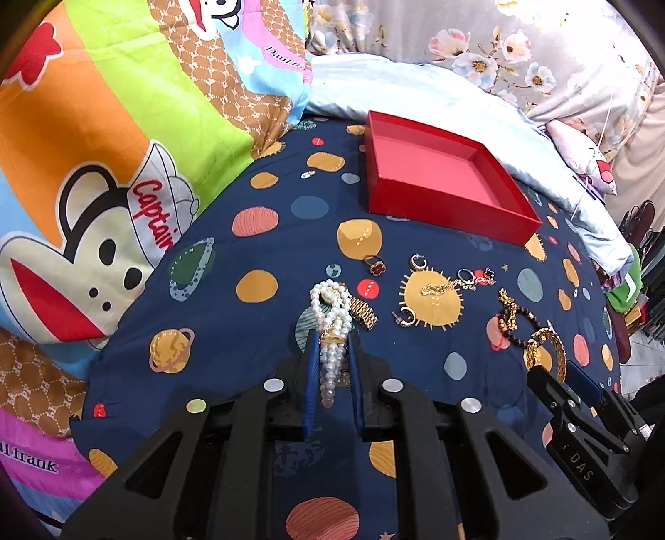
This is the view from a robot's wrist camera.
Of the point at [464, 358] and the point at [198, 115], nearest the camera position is the point at [464, 358].
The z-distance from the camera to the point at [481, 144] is 39.3 cm.
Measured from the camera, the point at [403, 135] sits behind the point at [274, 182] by 12.0 cm.
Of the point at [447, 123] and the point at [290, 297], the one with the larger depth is the point at [447, 123].
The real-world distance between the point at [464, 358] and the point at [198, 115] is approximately 36.8 cm.
